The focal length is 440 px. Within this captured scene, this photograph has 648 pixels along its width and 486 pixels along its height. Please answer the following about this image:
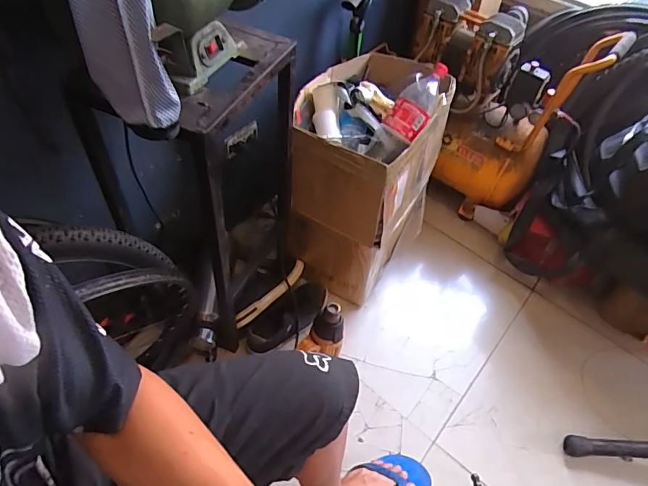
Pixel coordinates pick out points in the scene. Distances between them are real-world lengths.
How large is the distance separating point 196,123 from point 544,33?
1.223m

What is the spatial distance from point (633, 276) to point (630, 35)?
588 mm

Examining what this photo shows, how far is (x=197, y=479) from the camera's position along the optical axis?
1.174 feet

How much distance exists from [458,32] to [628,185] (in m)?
0.585

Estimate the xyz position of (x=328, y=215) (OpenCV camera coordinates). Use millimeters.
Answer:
(11, -66, 1068)

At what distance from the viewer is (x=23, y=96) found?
2.130 ft

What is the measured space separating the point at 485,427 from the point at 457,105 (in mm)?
885

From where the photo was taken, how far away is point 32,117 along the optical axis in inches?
26.74

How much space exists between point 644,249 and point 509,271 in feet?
1.252

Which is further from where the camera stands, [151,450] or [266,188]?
[266,188]

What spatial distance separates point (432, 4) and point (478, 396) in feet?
3.421

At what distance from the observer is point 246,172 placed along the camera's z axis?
4.016 feet

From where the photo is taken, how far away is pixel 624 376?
47.23 inches

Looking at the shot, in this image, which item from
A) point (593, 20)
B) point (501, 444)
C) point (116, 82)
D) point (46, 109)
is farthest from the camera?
point (593, 20)

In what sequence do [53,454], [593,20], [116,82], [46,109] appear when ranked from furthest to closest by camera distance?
[593,20] → [46,109] → [116,82] → [53,454]

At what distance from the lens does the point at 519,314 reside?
4.270ft

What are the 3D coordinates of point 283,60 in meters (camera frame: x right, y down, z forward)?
(-0.069, -0.308, 0.744)

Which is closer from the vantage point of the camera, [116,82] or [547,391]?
[116,82]

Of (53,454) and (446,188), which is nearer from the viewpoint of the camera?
(53,454)

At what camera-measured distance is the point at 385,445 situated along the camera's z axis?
1.034m

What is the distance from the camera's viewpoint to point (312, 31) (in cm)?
118.4

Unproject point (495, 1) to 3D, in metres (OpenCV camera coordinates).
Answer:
(0.540, -0.762, 1.387)

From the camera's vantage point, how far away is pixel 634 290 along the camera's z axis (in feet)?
3.823
